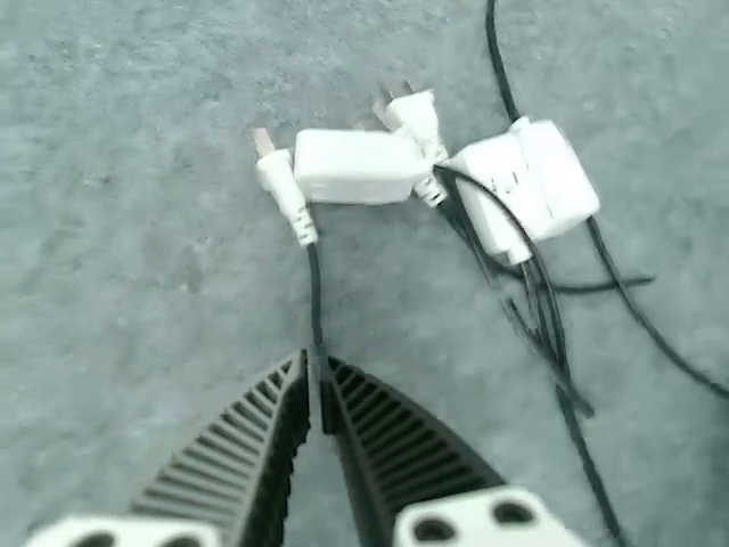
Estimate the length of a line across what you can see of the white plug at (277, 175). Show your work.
True size ≈ 4.2 cm
Edge pixels: (262, 128), (301, 245)
Size in pixels = √((301 − 262)² + (245 − 128)²) = 123 px
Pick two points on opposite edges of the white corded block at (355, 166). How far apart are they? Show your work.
True size ≈ 4.8 cm
Edge pixels: (294, 164), (430, 170)
Size in pixels = √((430 − 294)² + (170 − 164)²) = 136 px
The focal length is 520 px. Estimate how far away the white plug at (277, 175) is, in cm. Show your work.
Distance from the camera = focal length × true size ÷ size in pixels = 520 × 4.2 ÷ 123 = 17.8 cm
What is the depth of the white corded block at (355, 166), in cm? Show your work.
Distance from the camera = focal length × true size ÷ size in pixels = 520 × 4.8 ÷ 136 = 18.4 cm
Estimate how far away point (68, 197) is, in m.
0.17
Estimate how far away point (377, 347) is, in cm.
18.7
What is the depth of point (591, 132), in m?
0.21
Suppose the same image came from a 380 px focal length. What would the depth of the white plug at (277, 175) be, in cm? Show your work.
Distance from the camera = focal length × true size ÷ size in pixels = 380 × 4.2 ÷ 123 = 13.0 cm
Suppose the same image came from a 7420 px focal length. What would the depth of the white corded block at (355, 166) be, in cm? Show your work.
Distance from the camera = focal length × true size ÷ size in pixels = 7420 × 4.8 ÷ 136 = 261.9 cm
